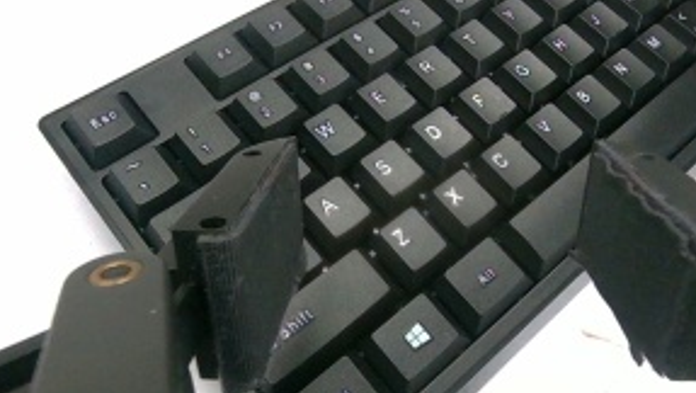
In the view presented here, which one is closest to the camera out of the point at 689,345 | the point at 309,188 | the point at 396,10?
the point at 689,345

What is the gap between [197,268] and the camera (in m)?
0.081

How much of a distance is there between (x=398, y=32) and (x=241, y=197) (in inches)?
3.96

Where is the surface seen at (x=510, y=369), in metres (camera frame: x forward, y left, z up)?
(0.136, -0.044, -0.047)

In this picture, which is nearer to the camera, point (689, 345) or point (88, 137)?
point (689, 345)

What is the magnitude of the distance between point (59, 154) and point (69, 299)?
88mm

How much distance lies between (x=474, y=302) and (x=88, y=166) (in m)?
0.107

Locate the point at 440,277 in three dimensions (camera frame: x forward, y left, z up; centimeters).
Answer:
(13.1, -2.4, -2.1)

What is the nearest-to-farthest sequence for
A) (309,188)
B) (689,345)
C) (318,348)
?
(689,345) < (318,348) < (309,188)

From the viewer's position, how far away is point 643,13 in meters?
0.173

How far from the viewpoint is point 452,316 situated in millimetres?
130

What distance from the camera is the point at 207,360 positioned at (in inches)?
3.27

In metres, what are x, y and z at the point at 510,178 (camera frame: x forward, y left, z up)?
(0.142, -0.045, 0.005)

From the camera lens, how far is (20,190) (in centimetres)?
16.3

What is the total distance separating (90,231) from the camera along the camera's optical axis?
157mm

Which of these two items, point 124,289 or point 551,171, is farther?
point 551,171

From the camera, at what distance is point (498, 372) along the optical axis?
0.445 feet

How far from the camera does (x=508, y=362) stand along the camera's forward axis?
0.137 m

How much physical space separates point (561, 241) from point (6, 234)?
15.3cm

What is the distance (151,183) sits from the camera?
0.141 m

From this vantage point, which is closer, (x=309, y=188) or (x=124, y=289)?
(x=124, y=289)

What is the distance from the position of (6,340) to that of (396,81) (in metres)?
0.124

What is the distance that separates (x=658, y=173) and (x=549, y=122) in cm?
7.0
